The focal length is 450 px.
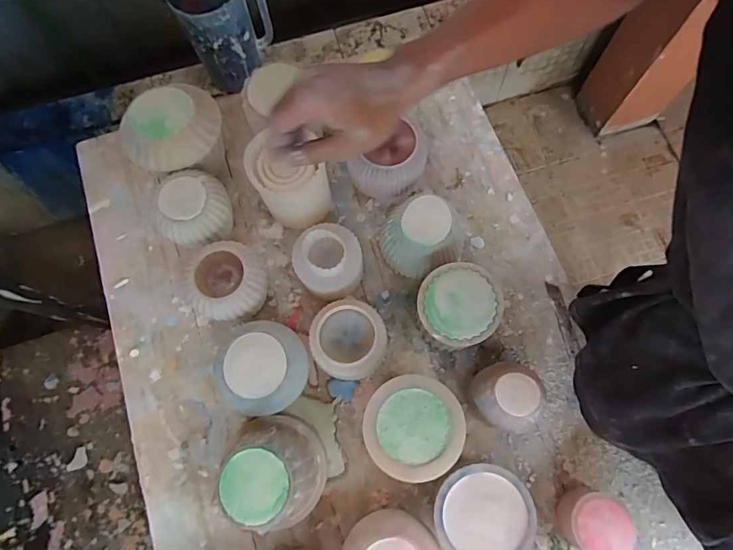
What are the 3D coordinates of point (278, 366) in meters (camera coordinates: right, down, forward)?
(-0.096, 0.100, 0.493)

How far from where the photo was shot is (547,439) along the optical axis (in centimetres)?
54.0

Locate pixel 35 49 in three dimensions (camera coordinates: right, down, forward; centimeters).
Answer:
(-95.4, -64.7, 131.6)

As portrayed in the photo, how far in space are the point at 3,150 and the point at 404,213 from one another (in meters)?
1.152

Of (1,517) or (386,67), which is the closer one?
(386,67)

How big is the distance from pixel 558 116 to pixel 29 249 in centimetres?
173.4

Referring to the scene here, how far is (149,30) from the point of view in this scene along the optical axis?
1336 mm

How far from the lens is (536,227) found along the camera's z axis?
615mm

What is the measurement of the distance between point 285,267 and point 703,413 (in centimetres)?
47.7

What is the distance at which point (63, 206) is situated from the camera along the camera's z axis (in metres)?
1.360

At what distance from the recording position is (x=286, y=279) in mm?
611

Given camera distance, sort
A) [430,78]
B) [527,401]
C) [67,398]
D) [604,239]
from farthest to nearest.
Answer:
[604,239], [67,398], [527,401], [430,78]

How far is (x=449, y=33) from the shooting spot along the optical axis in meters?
0.375

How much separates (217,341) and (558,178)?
4.121 feet

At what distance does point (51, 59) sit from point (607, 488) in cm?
173.8

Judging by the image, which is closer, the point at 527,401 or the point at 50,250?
the point at 527,401

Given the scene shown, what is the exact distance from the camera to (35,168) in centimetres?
121.2

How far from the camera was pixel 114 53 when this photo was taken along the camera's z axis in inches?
54.59

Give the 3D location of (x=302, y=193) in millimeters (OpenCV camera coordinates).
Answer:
(-76, -96, 538)

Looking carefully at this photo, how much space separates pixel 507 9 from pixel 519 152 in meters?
1.196

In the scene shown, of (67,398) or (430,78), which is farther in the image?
(67,398)

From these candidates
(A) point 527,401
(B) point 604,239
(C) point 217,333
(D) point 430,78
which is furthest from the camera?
(B) point 604,239

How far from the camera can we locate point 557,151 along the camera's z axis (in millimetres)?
1481
